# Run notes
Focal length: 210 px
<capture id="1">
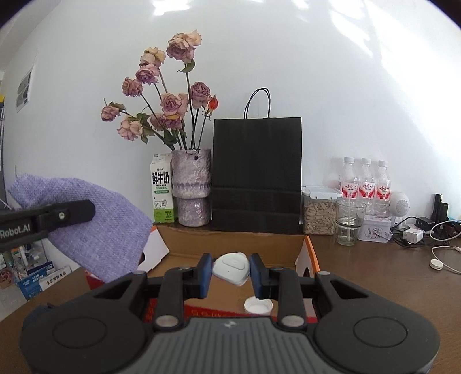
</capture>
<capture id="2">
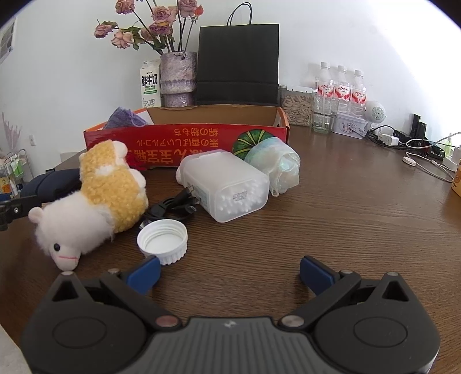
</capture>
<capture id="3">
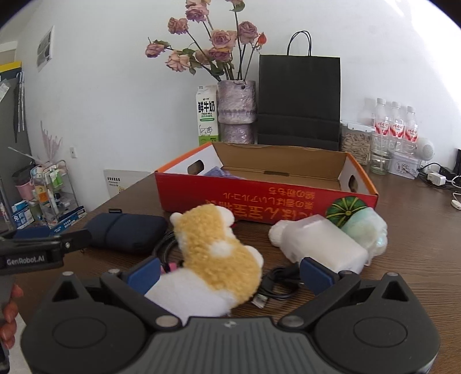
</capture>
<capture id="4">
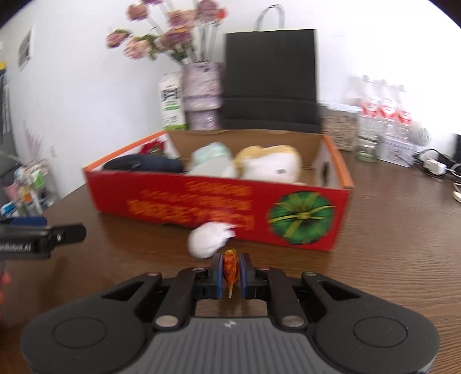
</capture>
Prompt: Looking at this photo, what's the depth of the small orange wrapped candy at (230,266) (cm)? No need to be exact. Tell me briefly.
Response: Roughly 12 centimeters.

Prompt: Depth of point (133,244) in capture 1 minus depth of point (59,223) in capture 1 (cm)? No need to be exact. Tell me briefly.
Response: Close to 7 centimeters.

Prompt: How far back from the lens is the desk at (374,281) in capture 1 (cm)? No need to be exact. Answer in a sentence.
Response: It's roughly 34 centimeters from the lens.

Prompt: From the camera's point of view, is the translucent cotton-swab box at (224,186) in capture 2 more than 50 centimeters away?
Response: no

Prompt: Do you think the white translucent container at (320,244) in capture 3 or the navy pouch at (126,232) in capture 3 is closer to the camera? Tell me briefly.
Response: Going with the white translucent container.

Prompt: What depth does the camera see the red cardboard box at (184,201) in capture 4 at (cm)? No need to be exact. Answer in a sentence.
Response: It's about 22 centimeters away.

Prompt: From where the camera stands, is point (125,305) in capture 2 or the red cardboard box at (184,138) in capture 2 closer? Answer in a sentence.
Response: Point (125,305) in capture 2 is nearer.

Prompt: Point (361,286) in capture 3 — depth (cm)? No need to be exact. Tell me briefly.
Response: 8 centimeters, roughly.

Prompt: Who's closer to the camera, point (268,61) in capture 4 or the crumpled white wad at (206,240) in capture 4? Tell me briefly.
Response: The crumpled white wad at (206,240) in capture 4.

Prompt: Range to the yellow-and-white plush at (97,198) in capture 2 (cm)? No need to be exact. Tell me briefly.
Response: Maybe 15 centimeters.

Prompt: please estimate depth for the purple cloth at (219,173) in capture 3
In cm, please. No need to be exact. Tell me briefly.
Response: Roughly 29 centimeters.

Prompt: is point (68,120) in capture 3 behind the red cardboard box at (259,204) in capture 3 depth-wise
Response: yes

